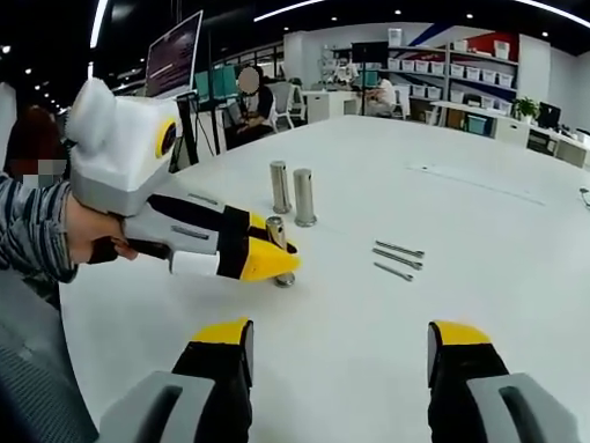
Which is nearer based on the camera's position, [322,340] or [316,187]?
[322,340]

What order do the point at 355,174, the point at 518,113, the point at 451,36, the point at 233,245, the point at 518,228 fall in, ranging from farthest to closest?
the point at 451,36 > the point at 518,113 > the point at 355,174 > the point at 518,228 > the point at 233,245

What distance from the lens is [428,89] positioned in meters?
3.845

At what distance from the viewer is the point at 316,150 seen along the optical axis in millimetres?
549

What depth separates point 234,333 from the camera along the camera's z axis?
0.305 feet

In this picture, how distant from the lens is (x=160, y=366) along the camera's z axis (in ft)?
0.463

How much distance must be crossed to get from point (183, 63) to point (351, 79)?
13.327 feet

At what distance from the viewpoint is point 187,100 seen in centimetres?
51.7

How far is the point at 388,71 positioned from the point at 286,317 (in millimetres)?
5548

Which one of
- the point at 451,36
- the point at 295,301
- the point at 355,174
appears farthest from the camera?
the point at 451,36

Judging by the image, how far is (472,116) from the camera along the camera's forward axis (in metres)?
3.264

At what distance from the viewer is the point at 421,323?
15.6cm

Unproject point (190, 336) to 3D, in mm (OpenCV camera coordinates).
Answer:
(-86, 90, 167)

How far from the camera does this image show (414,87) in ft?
13.162

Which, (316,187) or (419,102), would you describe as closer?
(316,187)

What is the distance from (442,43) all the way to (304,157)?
543.9 centimetres

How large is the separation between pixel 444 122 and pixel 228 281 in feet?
16.027

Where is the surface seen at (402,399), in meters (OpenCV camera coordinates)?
(0.061, 0.110, 0.110)

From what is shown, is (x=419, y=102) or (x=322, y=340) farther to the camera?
(x=419, y=102)

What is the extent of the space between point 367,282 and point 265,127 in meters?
2.325

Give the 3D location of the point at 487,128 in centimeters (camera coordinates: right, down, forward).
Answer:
(334.8, -165.6, 310.6)

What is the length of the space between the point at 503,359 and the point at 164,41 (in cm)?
100.9

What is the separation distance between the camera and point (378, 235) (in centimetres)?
25.7
